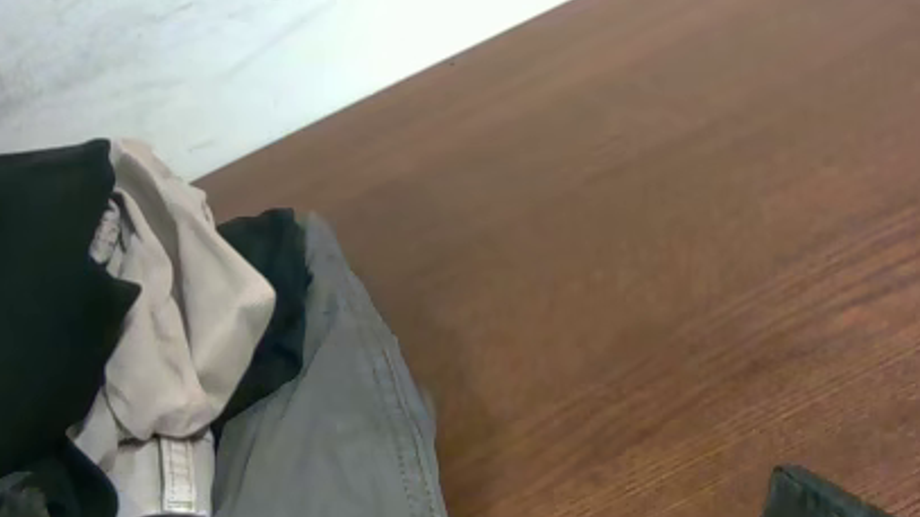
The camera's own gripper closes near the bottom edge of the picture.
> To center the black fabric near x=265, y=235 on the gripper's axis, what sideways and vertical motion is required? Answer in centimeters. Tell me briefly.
You'd move 7.5 cm left and 8.7 cm down.
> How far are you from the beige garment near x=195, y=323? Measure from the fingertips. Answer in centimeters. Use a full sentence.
The Euclidean distance from the gripper fingertips to the beige garment near x=195, y=323 is 17.8 cm.
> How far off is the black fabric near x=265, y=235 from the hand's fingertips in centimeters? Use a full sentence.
The black fabric near x=265, y=235 lies roughly 29.4 cm from the fingertips.
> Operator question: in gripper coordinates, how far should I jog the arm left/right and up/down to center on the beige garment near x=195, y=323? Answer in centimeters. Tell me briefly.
Move the gripper 7.5 cm left and 6.4 cm down.
